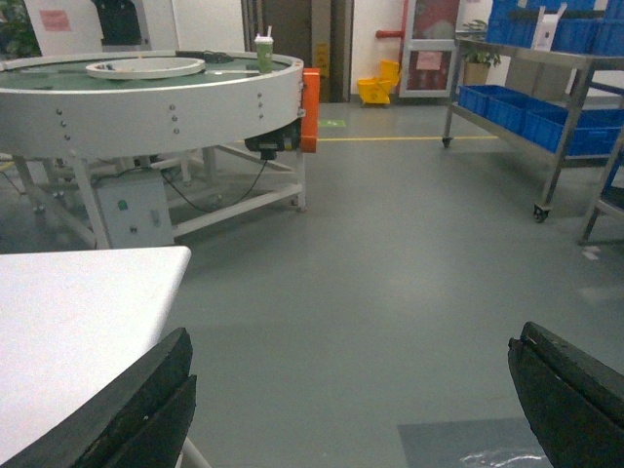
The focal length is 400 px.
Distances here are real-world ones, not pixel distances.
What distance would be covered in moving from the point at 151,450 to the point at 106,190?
1.713 metres

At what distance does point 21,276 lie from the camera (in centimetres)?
56.0

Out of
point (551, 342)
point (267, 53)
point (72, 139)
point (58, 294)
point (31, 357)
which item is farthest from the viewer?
point (267, 53)

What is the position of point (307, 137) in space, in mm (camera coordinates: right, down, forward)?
(-71, -554, 2057)

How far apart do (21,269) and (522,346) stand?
2.236 ft

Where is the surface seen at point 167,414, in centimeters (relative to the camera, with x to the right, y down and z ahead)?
(-3.3, 3.6, 8.4)

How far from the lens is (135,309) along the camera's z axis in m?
0.497

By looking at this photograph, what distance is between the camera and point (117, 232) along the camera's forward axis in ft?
5.419

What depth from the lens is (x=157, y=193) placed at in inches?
65.14

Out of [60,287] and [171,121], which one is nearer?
[60,287]

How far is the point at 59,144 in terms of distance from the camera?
142.3 centimetres

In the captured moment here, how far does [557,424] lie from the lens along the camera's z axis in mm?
86

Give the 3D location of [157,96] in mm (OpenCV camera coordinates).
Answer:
(-594, -539, 1426)

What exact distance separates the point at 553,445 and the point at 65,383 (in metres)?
0.449

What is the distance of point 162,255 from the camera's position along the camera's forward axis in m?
0.604

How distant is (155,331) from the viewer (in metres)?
0.472

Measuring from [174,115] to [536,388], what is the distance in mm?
1594

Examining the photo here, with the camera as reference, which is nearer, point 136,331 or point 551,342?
point 551,342

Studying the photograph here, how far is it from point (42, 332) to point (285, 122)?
1.599 metres

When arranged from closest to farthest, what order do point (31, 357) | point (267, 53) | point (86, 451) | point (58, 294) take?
point (86, 451)
point (31, 357)
point (58, 294)
point (267, 53)

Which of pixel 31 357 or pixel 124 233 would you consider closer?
pixel 31 357

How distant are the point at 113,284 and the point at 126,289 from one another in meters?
0.024

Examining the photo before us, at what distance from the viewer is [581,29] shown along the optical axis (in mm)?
2283
